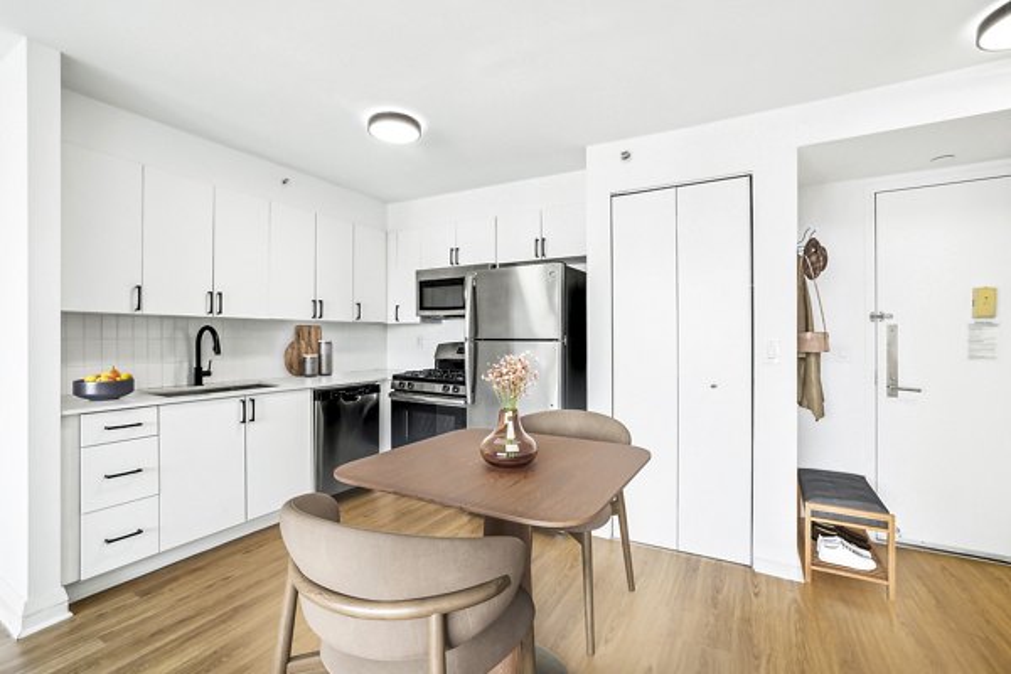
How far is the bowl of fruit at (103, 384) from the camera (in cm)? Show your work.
Edges: (74, 395), (133, 375)
True size ~ 31.5 cm
Apparent size = sqrt((133 - 74)**2 + (395 - 375)**2) = 62 px
Focal length ~ 450 px
Depth = focal length * true size / apparent size = 450 * 31.5 / 62 = 228.6 cm
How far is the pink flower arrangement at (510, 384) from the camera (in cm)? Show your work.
Edges: (511, 353), (511, 409)
True size ~ 18.8 cm
Apparent size = 409 - 353 = 56 px
Depth = focal length * true size / apparent size = 450 * 18.8 / 56 = 151.1 cm
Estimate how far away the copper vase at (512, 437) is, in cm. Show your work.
Edges: (507, 408), (507, 467)
True size ~ 19.7 cm
Apparent size = 467 - 408 = 59 px
Depth = focal length * true size / apparent size = 450 * 19.7 / 59 = 150.3 cm
